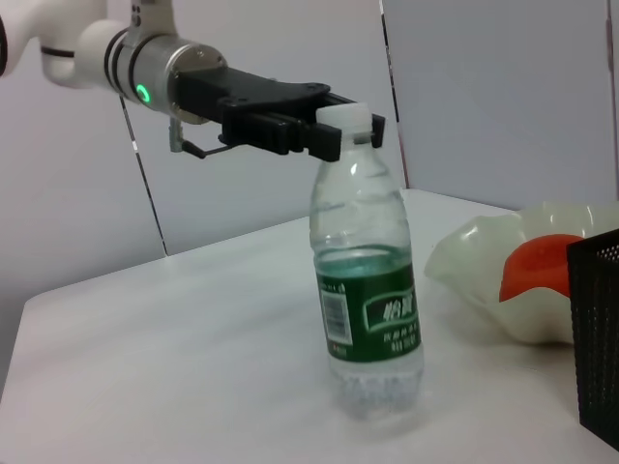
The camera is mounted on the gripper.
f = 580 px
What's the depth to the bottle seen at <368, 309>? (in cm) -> About 34.6 centimetres from the camera.
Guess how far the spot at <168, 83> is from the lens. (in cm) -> Close to 40.3 centimetres.
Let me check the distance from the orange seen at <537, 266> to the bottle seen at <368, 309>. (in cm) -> About 15.8 centimetres.
